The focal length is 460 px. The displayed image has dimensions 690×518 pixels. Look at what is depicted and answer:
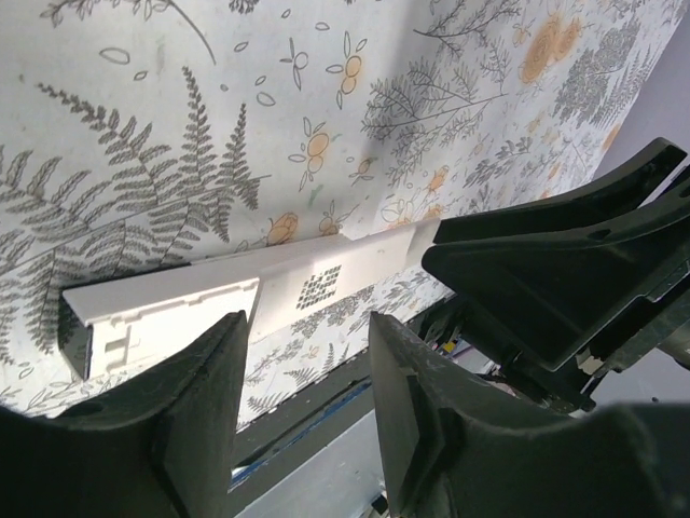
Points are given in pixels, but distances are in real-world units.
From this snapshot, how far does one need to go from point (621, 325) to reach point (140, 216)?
0.680 ft

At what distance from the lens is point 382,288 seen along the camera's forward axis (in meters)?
0.351

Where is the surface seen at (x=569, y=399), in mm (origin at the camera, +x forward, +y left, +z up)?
(447, -212, -134)

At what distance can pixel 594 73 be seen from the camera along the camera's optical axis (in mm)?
444

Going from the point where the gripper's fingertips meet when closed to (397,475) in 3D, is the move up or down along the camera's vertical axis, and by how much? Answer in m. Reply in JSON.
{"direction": "down", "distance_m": 0.024}

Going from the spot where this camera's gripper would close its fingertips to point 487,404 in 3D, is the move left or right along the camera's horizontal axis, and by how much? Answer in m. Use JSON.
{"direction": "right", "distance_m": 0.033}

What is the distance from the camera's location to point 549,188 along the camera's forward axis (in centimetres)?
54.6

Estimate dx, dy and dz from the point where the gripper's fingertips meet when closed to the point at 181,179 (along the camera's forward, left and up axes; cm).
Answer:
(1.9, 5.0, 4.9)

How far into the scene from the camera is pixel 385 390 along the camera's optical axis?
0.110m

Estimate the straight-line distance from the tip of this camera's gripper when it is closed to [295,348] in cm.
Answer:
16.0

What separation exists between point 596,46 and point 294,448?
0.429 meters

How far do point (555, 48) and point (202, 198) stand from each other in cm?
30.0

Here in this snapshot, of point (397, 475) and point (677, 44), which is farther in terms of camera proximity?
point (677, 44)

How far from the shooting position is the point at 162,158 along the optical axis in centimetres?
15.7

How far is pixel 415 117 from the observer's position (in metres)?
0.260

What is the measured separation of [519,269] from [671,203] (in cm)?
6.2

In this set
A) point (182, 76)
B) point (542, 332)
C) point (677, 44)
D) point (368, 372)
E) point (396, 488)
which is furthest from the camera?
point (677, 44)

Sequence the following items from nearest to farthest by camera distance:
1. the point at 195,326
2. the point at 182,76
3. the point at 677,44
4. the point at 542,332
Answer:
the point at 182,76
the point at 195,326
the point at 542,332
the point at 677,44

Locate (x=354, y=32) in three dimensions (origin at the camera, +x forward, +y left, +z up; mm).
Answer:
(192, -3, 93)

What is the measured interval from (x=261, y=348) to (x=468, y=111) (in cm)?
19.7

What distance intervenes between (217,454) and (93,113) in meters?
0.104

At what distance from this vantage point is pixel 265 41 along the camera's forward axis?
0.534 feet

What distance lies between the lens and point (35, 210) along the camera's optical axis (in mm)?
134

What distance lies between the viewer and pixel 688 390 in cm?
69.9

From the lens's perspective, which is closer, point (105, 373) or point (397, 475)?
point (397, 475)

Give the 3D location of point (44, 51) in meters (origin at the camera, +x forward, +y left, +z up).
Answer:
(0.115, 0.078, 0.054)

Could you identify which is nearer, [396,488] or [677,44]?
[396,488]
